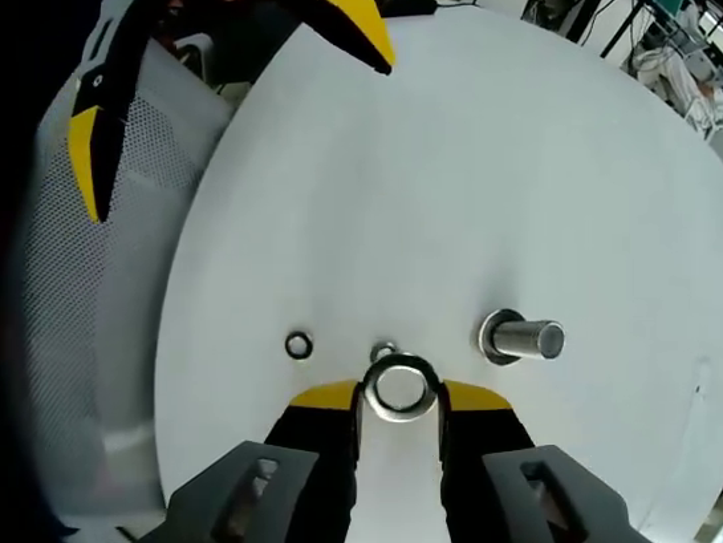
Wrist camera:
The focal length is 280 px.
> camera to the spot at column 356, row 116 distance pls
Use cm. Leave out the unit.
20.5
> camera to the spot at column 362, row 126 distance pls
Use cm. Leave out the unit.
20.2
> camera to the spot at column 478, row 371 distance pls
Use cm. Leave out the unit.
16.3
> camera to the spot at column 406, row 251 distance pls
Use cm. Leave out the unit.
18.1
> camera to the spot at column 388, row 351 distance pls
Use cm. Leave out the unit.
17.0
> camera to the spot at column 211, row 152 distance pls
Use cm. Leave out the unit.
21.8
